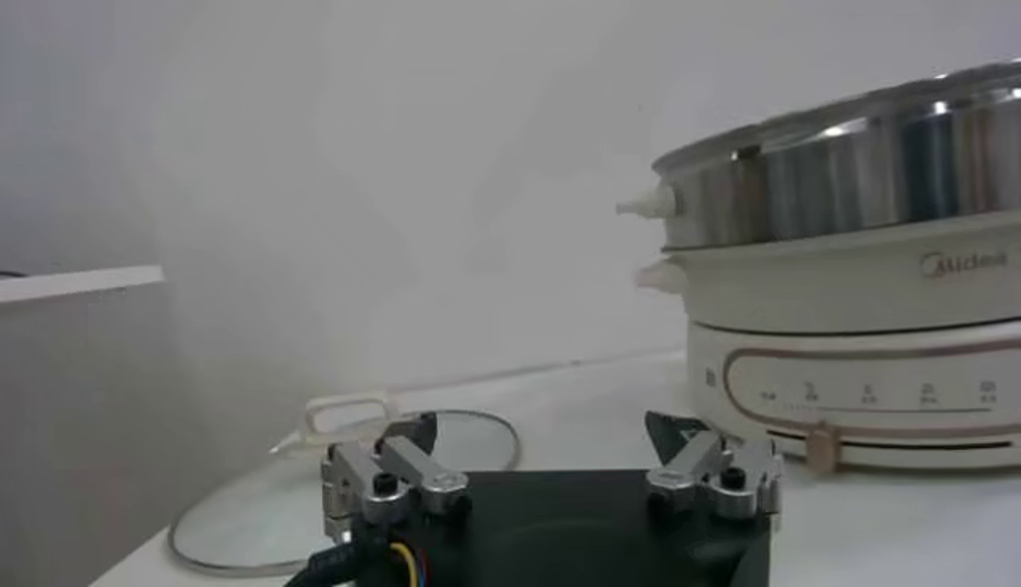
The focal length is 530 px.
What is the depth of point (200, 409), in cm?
76.6
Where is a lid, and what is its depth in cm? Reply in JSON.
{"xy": [287, 496], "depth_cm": 44.0}
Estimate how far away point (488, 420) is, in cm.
55.6
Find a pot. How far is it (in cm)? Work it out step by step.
Location: (862, 351)
Edges: (819, 105), (827, 472)
Size in pixels = sqrt((827 - 819)**2 + (472 - 105)**2) = 367 px
True size ~ 21.1 cm
Depth = focal length * true size / size in pixels = 530 * 21.1 / 367 = 30.5 cm
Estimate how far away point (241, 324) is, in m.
0.745
